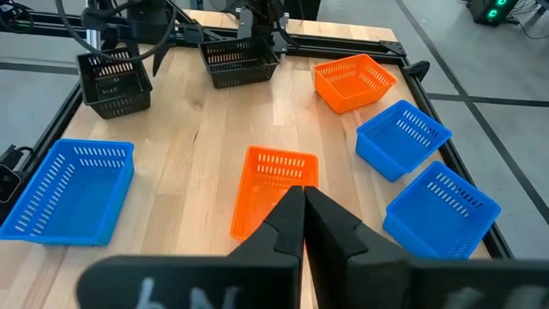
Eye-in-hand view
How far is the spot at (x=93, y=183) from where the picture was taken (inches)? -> 17.1 in
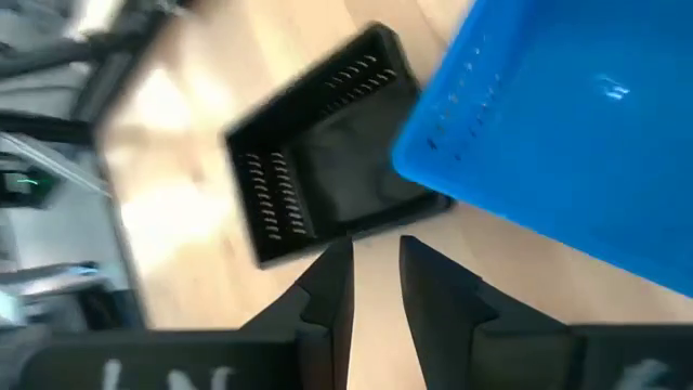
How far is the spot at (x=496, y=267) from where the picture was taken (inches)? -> 8.9 in
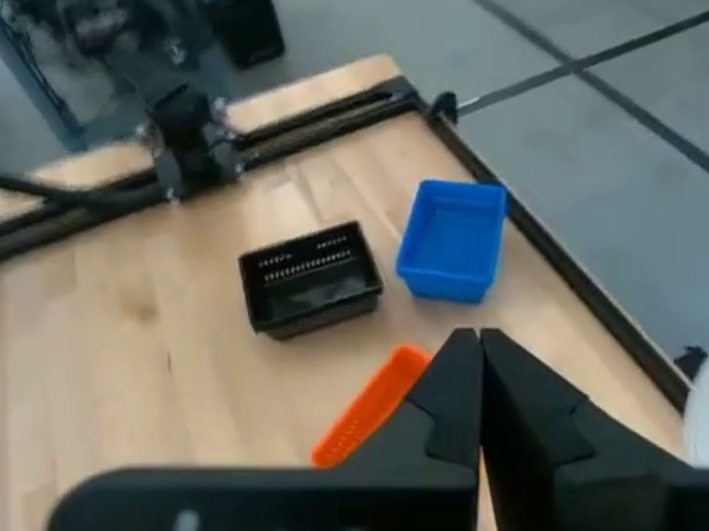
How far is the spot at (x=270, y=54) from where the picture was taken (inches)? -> 105.6 in
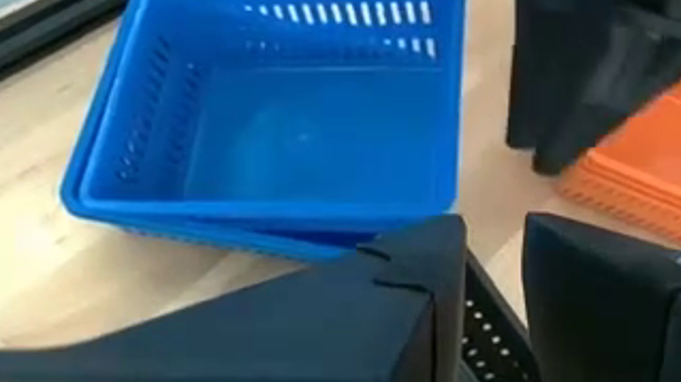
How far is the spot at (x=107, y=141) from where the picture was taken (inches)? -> 12.0 in
